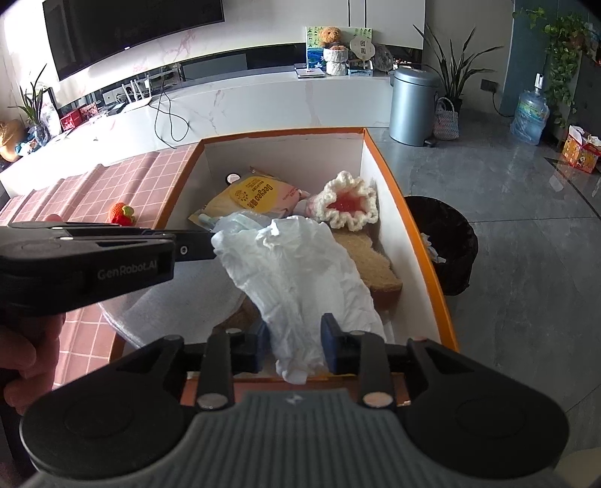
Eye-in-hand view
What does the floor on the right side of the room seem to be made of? It seems to be made of glossy grey tiles.
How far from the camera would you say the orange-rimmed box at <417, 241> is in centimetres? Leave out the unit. 19.9
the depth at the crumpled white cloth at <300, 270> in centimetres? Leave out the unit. 12.9
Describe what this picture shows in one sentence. A gripper with black jaws is held over an orange-edged white box of soft items, including a crumpled white piece of material, in a living room with a wall-mounted TV, potted plants and a grey tiled floor.
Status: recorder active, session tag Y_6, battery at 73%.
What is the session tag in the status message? The session tag is Y_6.
